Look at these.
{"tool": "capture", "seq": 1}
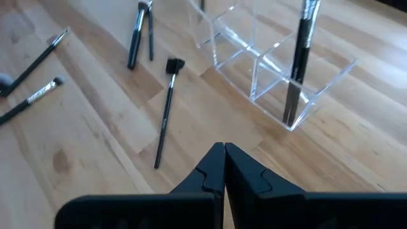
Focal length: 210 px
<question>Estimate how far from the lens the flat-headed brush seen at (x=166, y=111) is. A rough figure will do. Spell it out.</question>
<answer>two hundred fifty-eight millimetres</answer>
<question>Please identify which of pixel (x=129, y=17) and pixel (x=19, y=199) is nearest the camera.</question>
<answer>pixel (x=19, y=199)</answer>
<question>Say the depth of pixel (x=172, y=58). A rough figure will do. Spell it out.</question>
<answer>two hundred ninety-eight millimetres</answer>
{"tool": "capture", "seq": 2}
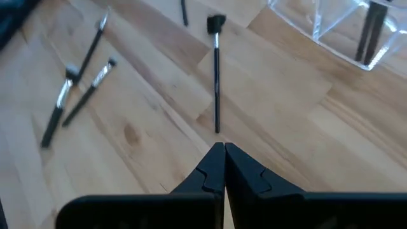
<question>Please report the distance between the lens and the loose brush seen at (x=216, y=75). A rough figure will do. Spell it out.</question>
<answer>two hundred forty-five millimetres</answer>
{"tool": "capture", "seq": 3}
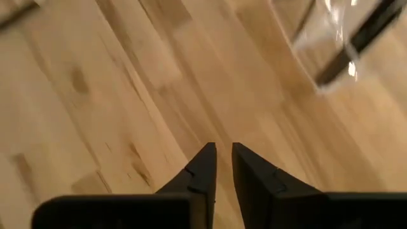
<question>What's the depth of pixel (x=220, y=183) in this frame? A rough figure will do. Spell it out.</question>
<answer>two hundred twenty-four millimetres</answer>
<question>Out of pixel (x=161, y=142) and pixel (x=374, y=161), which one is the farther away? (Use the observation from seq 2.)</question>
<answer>pixel (x=161, y=142)</answer>
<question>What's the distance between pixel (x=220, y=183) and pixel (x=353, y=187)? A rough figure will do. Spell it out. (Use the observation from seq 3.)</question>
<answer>one hundred forty millimetres</answer>
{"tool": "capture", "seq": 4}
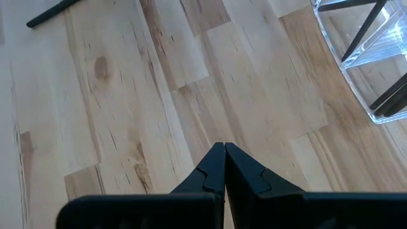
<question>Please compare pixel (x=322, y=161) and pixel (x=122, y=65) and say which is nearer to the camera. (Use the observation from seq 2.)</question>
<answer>pixel (x=322, y=161)</answer>
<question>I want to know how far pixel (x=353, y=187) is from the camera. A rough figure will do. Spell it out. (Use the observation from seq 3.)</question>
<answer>two hundred fifteen millimetres</answer>
